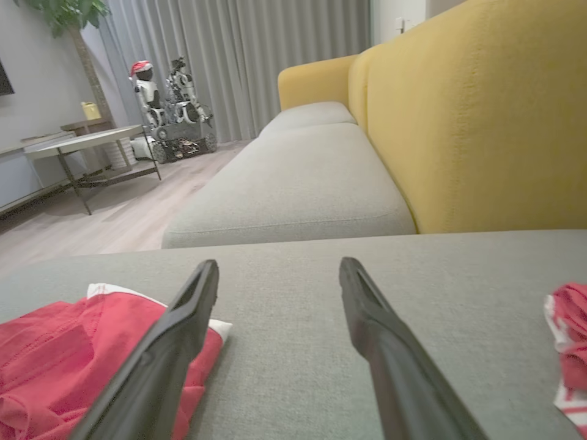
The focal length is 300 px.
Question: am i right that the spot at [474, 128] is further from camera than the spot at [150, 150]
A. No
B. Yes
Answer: A

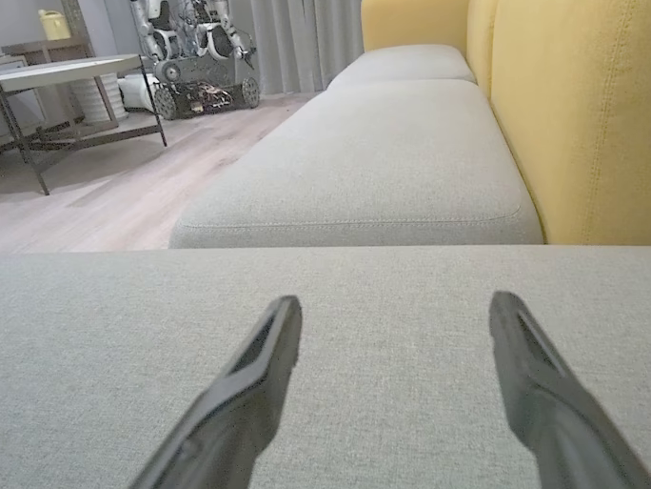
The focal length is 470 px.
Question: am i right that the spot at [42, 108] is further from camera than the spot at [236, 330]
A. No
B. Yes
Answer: B

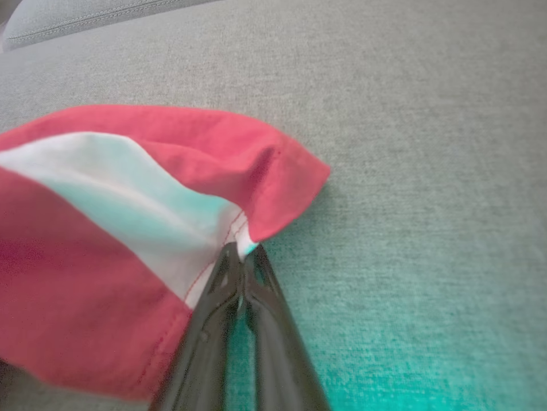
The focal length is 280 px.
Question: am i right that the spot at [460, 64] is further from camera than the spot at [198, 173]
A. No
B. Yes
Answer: B

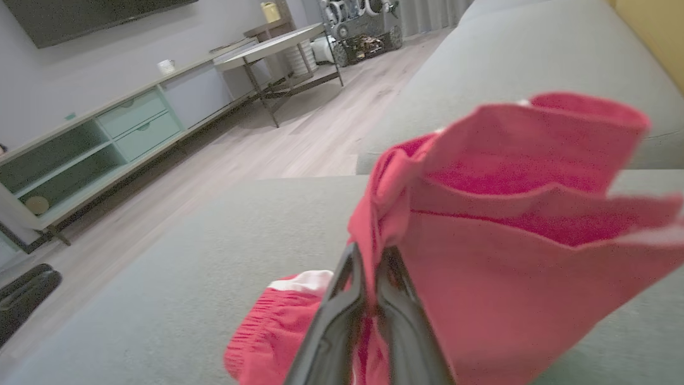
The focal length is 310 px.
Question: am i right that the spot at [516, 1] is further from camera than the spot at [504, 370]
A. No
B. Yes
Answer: B

